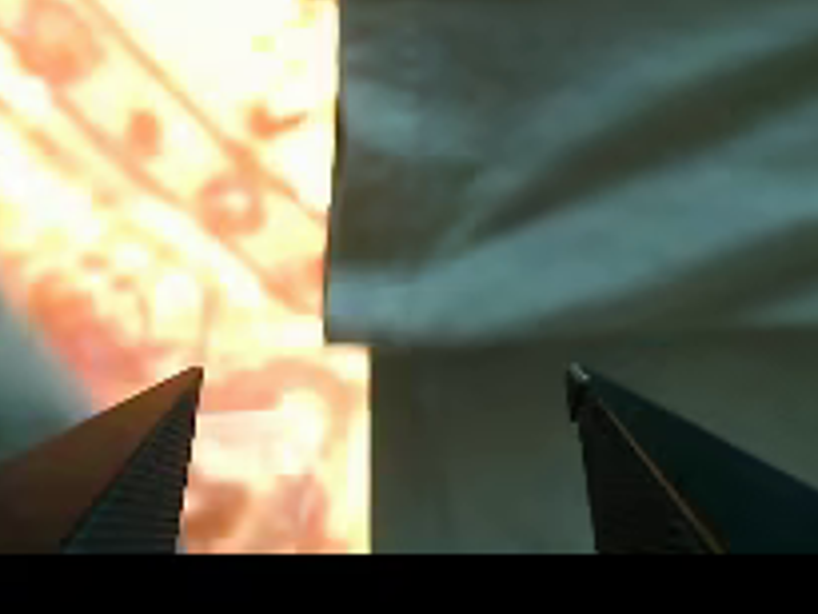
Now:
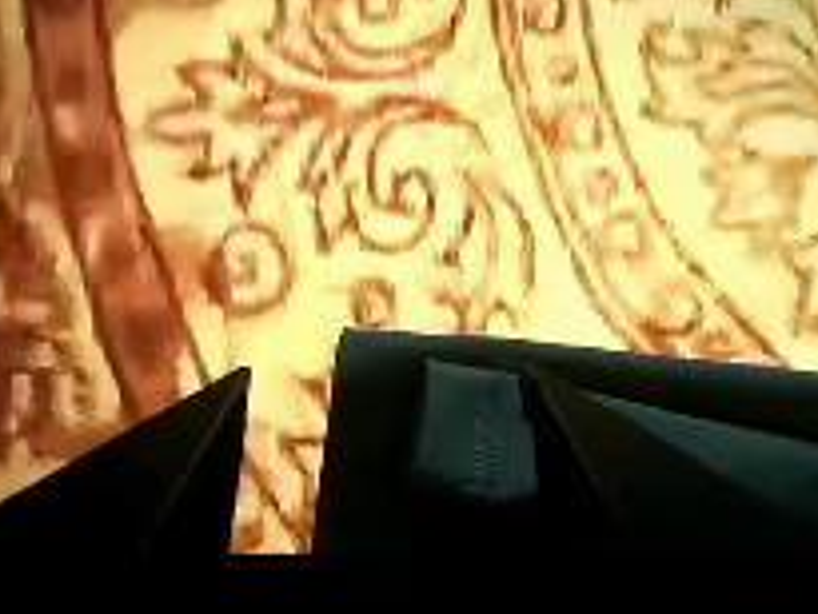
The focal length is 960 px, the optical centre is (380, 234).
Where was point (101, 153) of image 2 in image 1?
out of view
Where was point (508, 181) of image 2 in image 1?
out of view
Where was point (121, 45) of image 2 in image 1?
out of view
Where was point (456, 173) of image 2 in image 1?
out of view
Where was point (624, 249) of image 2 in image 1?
out of view
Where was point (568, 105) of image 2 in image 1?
out of view
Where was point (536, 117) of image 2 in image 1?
out of view
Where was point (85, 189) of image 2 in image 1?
out of view
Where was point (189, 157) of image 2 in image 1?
out of view
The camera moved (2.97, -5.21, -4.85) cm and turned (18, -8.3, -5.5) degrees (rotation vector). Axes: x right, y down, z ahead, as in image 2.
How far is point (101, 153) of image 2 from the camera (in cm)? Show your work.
Same point in image 1: out of view, so can't triangulate
Estimated depth ≈ 31.9 cm
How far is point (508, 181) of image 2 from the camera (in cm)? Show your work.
Same point in image 1: out of view, so can't triangulate
Estimated depth ≈ 30.3 cm
